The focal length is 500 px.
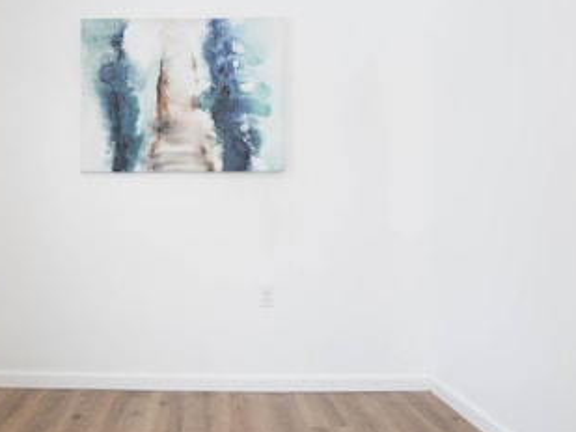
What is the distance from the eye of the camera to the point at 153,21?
2.78m

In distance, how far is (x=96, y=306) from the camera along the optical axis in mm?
2780

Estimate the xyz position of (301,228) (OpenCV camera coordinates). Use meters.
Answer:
(0.05, 0.07, 2.97)

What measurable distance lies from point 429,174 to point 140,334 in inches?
76.2

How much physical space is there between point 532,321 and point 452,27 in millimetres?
1596

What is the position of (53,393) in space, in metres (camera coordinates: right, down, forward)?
(-1.34, 1.01, 2.66)

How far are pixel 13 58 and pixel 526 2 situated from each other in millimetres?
2626

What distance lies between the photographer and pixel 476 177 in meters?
2.68

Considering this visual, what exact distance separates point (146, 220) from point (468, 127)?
1816mm

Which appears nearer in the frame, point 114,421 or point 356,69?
point 114,421

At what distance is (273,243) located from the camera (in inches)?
116

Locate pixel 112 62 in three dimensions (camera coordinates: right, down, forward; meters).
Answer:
(-1.02, -0.89, 2.75)

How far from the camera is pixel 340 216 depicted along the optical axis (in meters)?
3.00

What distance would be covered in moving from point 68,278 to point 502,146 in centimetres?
238

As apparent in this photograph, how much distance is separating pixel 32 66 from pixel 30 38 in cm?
16

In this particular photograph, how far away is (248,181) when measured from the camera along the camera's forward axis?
2920mm

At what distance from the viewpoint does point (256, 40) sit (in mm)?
2882

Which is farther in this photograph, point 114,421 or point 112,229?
point 112,229

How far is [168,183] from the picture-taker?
9.35ft

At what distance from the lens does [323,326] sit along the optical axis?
299cm
